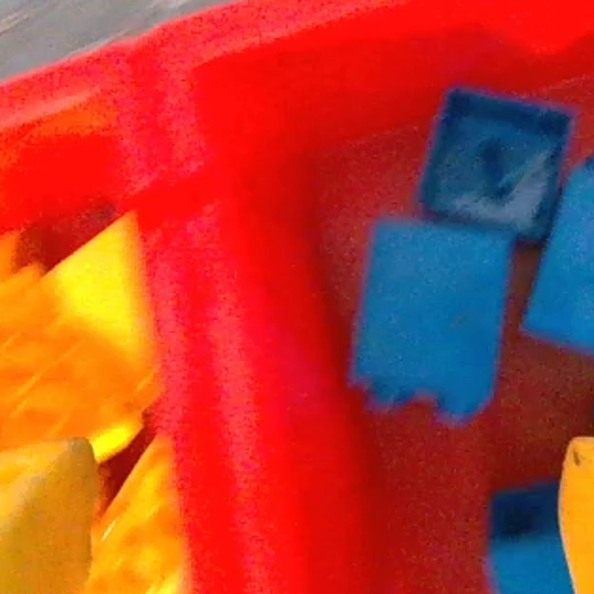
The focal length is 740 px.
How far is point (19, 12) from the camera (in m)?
0.248
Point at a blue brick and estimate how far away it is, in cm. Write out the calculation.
Location: (434, 307)
Edges: (420, 398), (442, 224)
Size in the image = √((442 - 420)² + (398 - 224)²) = 175 px
Real size ≈ 4.0 cm
Distance = focal length · real size / size in the image = 740 · 4.0 / 175 = 16.9 cm
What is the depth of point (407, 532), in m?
0.190
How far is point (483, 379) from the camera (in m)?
0.163
